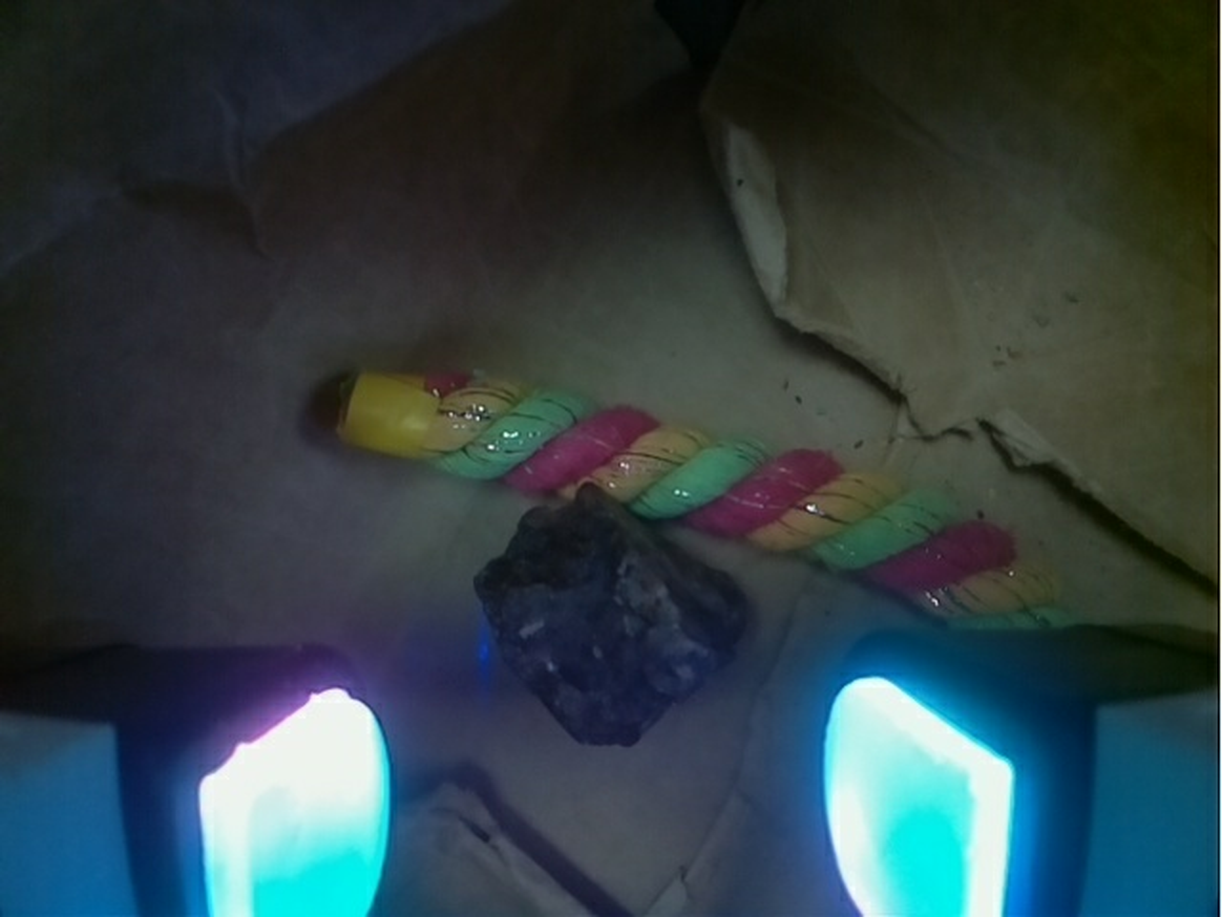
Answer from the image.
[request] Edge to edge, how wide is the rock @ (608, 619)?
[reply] Looks like 3.7 cm.
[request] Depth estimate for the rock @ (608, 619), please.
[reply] Maybe 8.8 cm.
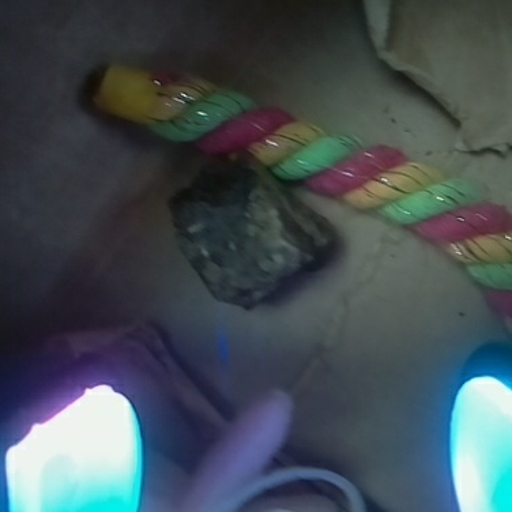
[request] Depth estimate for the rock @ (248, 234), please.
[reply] Maybe 10.3 cm.
